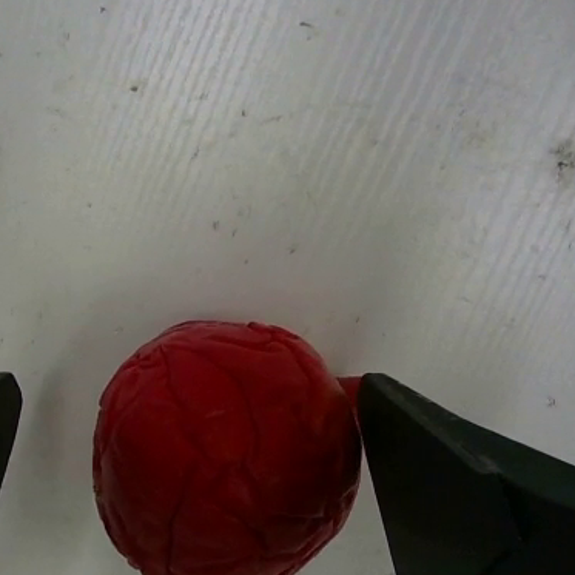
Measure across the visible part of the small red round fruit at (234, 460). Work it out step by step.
True span ≈ 6.2 cm
Endpoints: (93, 460), (359, 460)
Span in pixels = 359 − 93 = 266 px
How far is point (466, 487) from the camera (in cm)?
9.0
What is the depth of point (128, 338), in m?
0.18
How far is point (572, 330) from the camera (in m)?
0.17
